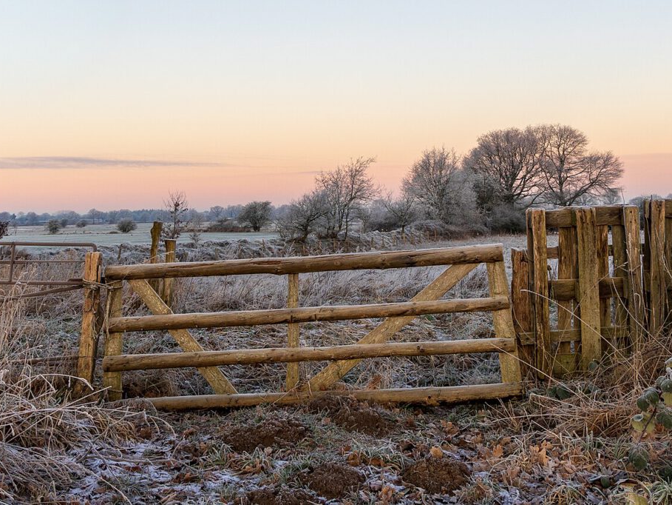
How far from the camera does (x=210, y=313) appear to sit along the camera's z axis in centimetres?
559

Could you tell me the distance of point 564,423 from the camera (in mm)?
4696

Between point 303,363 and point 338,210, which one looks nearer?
point 303,363

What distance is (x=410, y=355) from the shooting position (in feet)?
18.2

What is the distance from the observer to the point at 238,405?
5601 millimetres

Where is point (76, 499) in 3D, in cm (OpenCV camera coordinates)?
(-168, 160, 376)

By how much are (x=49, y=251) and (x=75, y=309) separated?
1151 cm

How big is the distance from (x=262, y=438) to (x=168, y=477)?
0.79 m

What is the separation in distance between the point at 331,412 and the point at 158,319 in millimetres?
1914

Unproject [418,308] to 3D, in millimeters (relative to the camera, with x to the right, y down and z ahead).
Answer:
(790, 538, 5597)

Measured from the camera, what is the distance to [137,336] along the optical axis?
7.77 meters

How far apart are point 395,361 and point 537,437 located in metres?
2.18

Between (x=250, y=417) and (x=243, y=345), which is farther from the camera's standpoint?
(x=243, y=345)

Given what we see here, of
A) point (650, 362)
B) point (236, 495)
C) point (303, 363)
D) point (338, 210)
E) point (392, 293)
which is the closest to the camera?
point (236, 495)

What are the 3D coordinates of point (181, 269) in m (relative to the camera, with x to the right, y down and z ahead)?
(-1.51, 0.17, 5.67)

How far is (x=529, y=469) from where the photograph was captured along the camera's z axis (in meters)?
4.10

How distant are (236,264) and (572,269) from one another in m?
3.40

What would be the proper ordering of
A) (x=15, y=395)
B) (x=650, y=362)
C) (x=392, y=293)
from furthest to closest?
1. (x=392, y=293)
2. (x=650, y=362)
3. (x=15, y=395)

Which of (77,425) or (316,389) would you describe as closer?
(77,425)

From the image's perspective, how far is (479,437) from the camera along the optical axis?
4.72 m

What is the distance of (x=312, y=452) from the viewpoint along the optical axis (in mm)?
4460

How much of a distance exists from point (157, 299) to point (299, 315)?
1.44 metres

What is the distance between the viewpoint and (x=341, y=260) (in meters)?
5.64
